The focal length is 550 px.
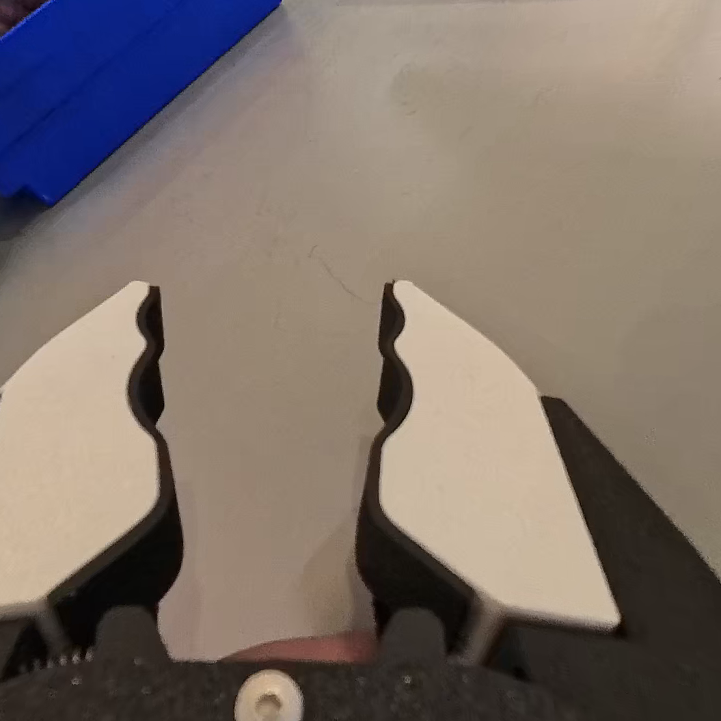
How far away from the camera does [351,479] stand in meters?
0.185

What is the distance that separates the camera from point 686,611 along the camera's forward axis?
0.069 m

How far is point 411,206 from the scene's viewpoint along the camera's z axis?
0.827ft

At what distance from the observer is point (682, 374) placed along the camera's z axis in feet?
0.579

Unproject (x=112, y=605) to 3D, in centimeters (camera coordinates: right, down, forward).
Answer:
(-3.1, 3.0, 6.6)

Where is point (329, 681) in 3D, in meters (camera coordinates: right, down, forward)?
(-0.004, 0.029, 0.053)

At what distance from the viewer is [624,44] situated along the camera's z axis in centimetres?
27.3

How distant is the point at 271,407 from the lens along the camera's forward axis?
20.9 centimetres

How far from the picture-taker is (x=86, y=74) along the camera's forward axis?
0.338m

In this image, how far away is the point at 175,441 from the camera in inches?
8.39

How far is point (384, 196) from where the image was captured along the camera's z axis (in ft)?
0.856
